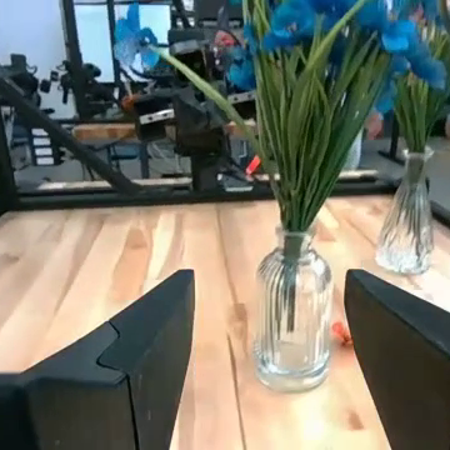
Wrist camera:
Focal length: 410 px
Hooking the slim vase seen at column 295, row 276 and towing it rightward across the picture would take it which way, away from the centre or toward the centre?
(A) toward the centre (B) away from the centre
B
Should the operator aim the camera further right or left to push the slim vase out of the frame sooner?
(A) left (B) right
A
